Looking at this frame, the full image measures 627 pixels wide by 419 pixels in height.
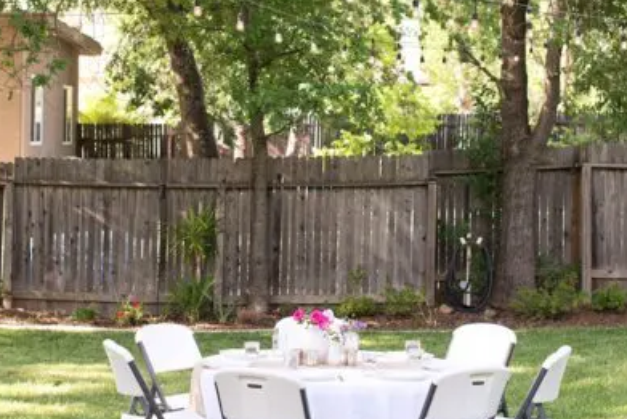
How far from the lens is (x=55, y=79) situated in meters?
22.8

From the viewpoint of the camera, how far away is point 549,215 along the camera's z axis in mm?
17562

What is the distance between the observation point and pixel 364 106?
54.0 ft

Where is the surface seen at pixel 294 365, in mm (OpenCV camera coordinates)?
(-108, 868, 8578)

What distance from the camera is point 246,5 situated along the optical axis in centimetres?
1621

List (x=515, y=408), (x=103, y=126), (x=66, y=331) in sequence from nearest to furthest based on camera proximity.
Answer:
(x=515, y=408)
(x=66, y=331)
(x=103, y=126)

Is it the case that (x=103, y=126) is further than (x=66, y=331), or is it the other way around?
(x=103, y=126)

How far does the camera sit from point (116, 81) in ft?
74.4

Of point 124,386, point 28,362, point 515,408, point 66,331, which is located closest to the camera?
point 124,386

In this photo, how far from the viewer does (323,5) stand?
1640 centimetres

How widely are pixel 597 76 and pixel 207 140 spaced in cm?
520

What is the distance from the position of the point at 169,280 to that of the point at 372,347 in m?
4.15

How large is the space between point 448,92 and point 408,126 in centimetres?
1038

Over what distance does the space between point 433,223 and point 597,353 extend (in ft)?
12.5

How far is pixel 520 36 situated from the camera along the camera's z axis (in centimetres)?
1687

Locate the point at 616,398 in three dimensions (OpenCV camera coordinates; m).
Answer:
(2.23, 1.39, 11.40)

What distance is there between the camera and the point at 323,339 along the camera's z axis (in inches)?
340

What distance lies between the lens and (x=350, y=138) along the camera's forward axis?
27.5 meters

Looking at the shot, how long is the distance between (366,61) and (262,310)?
10.1ft

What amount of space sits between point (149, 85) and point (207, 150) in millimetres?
3536

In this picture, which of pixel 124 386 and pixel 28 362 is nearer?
pixel 124 386

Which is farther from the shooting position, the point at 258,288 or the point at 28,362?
the point at 258,288

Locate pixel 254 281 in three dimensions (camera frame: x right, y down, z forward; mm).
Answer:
(-671, 815, 17309)
